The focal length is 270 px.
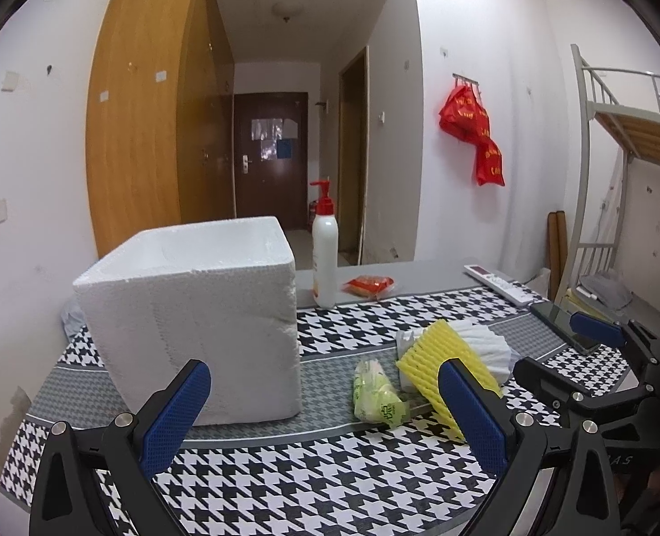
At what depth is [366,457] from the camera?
0.194 m

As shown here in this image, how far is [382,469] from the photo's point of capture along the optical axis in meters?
0.181

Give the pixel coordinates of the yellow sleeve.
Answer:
(437, 366)

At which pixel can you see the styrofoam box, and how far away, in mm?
[192,321], 172 mm

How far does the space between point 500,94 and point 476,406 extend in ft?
6.468

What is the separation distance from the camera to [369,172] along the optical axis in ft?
6.717

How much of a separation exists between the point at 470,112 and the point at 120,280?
1585 mm

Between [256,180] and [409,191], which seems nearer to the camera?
[409,191]

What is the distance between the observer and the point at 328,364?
1.032 ft

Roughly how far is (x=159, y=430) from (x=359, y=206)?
2.904 m

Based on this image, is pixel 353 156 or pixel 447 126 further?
pixel 353 156

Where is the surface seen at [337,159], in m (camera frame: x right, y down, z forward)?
(0.080, -1.174, 2.800)

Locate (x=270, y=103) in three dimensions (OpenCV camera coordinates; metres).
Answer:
(-0.804, -2.291, 3.252)

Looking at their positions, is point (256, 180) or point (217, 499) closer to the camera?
point (217, 499)

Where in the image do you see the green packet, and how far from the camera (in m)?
[376,393], 0.219 m

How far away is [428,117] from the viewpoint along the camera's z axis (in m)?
1.238

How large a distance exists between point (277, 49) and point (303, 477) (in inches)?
153.59

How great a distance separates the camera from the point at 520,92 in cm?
126.6

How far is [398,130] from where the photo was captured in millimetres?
1522

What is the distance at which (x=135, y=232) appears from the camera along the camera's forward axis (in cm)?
120.3
